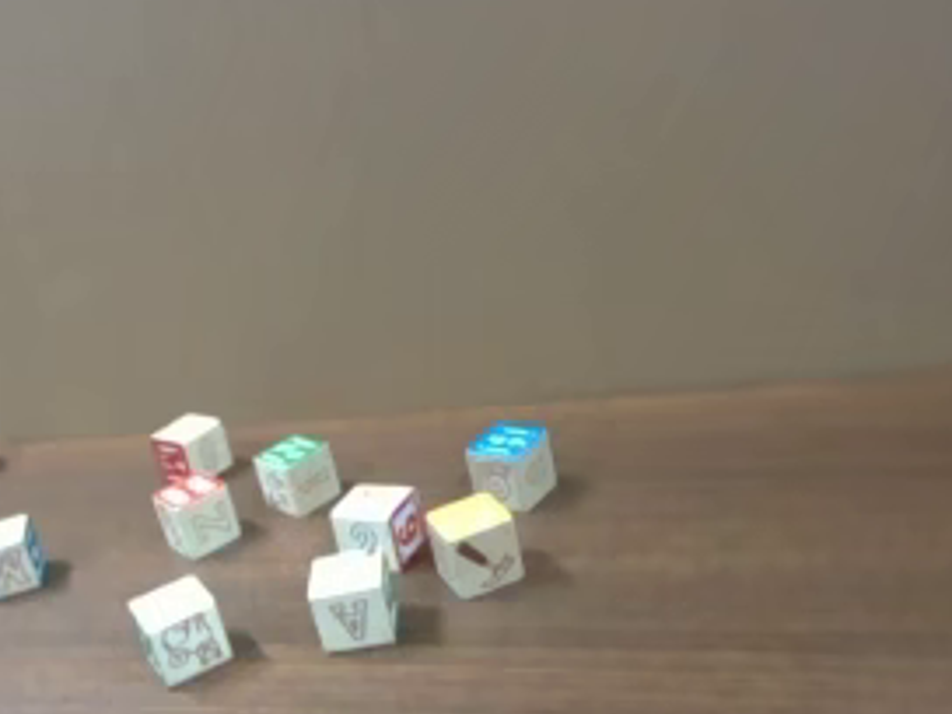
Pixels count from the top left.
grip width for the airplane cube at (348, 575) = 3.5 cm
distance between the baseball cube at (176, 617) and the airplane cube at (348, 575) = 7.1 cm
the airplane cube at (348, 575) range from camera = 45.6 cm
